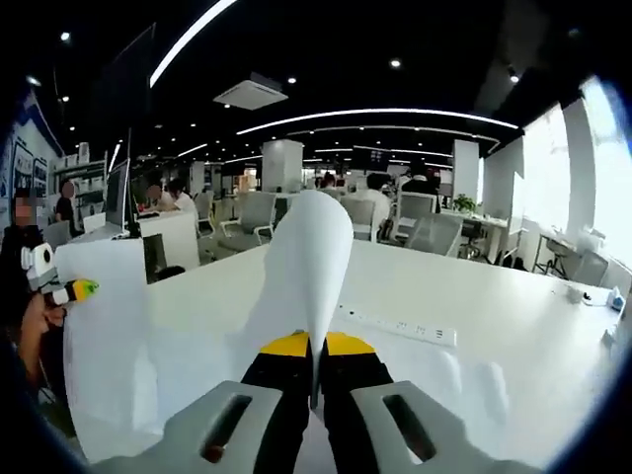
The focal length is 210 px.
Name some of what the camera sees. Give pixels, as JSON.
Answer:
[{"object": "white tabletop", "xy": [495, 346]}]

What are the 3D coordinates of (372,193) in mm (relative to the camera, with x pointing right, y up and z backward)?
(618, 514, -2187)

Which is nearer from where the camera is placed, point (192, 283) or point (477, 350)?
point (477, 350)

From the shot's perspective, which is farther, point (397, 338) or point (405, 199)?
point (405, 199)

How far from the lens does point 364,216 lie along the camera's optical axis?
2.154m

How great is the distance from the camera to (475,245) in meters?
3.377

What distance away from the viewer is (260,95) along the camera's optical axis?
8.700 ft

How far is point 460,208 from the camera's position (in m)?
2.797

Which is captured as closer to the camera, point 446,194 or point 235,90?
point 235,90

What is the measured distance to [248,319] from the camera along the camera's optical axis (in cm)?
40.0

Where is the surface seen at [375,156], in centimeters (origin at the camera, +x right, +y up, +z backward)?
(85.4, 120.1, -274.4)

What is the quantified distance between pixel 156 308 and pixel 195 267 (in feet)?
5.831

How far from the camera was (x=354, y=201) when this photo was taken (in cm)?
212.3

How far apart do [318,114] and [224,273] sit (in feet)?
14.467

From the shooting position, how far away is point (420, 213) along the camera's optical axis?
207.6 centimetres

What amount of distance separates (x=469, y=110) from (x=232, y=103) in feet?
14.735

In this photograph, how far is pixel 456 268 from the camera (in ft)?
2.217

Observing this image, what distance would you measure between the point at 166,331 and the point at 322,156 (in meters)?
6.387
